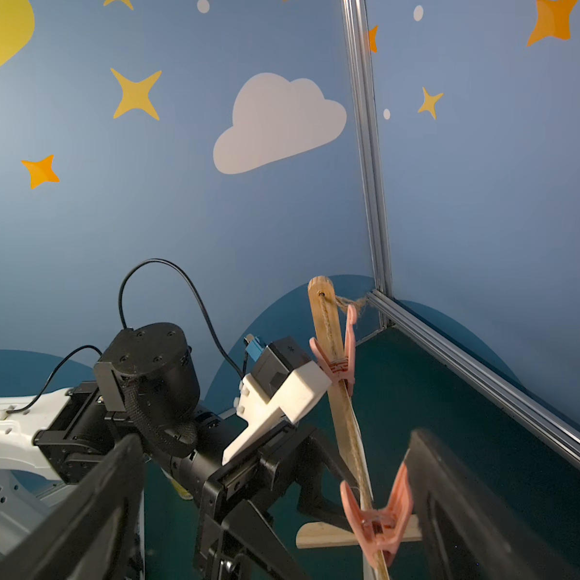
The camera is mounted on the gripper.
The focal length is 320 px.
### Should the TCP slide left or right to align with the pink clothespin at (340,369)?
right

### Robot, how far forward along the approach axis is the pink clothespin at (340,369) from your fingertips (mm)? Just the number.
123

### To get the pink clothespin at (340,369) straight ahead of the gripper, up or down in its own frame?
down

